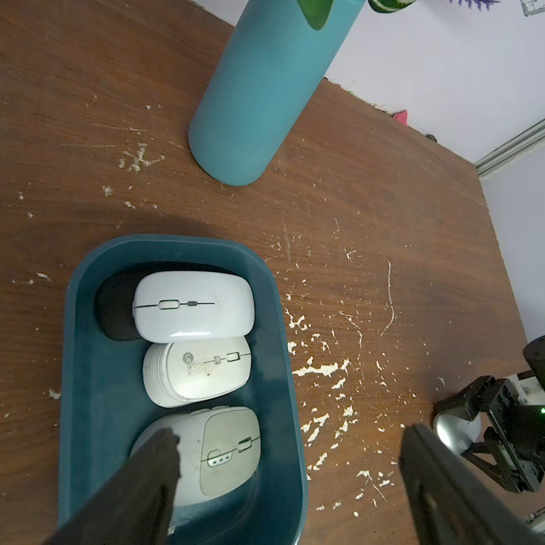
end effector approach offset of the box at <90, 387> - 11 cm
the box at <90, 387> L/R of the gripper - left
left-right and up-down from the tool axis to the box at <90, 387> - left by 15 cm, down by 10 cm
